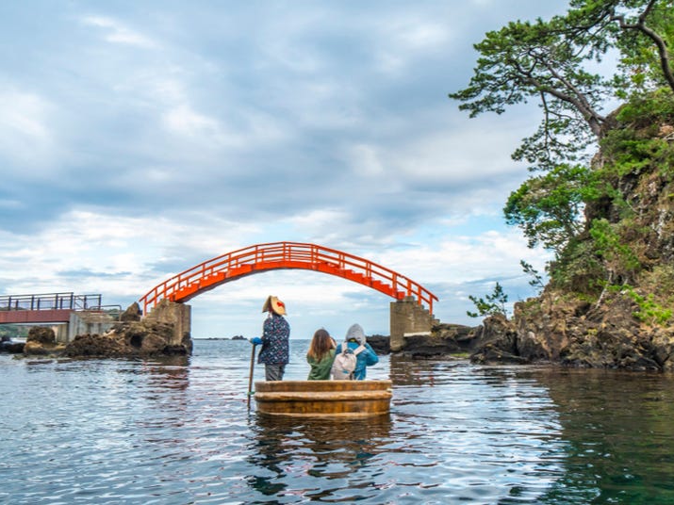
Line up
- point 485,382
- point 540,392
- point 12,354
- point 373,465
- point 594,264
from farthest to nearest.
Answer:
point 12,354 → point 594,264 → point 485,382 → point 540,392 → point 373,465

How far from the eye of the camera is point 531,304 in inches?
1087

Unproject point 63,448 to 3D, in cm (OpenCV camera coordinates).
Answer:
(-317, 228, 717)

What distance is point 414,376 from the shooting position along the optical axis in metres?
19.0

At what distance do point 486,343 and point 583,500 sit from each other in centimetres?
2292

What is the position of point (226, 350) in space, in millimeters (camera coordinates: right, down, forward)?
(-12284, 10974, 68802)

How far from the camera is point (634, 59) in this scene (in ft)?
86.1

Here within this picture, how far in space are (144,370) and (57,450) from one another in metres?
16.1

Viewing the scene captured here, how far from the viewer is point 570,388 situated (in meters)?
13.2

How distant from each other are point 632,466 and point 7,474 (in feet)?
19.4

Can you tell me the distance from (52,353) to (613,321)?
3218 cm

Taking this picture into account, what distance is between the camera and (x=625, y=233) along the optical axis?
23.5 meters

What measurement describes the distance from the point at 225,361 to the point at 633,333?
2125cm

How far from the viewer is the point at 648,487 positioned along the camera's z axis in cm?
503

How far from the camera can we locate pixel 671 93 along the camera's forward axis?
22.3 meters

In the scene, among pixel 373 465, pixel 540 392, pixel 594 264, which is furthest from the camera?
pixel 594 264

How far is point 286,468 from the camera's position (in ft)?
19.4

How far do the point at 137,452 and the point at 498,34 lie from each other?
79.6 feet

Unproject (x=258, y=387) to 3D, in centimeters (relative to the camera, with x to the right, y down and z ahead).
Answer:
(-126, 217, 992)

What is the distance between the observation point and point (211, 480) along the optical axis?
217 inches

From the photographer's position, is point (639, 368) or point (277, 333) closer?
point (277, 333)

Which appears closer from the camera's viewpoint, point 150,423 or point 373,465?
point 373,465

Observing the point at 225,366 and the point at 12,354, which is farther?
the point at 12,354
